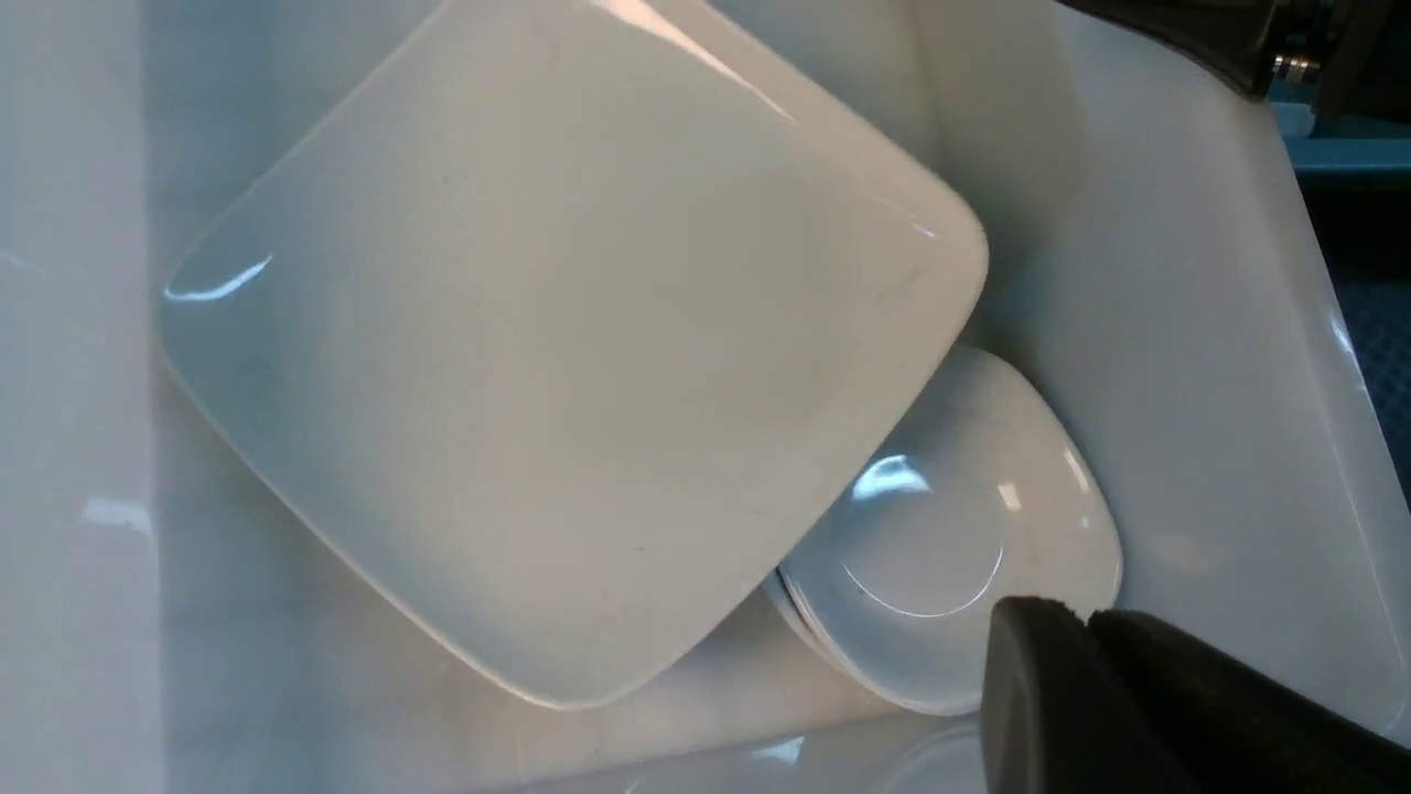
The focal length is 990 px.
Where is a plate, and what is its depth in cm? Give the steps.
Pixel: (551, 330)
Endpoints: (344, 561), (789, 66)
Span in pixels = √((789 − 344)² + (561 − 66)²) = 666 px
Physical span ≈ 27.0 cm
Distance = focal length × physical span ÷ span in pixels = 990 × 27.0 ÷ 666 = 40.1 cm
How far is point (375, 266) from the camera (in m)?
0.392
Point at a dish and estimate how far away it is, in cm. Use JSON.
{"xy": [947, 551], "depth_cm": 40.0}
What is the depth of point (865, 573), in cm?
39.0
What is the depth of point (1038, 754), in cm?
8.4
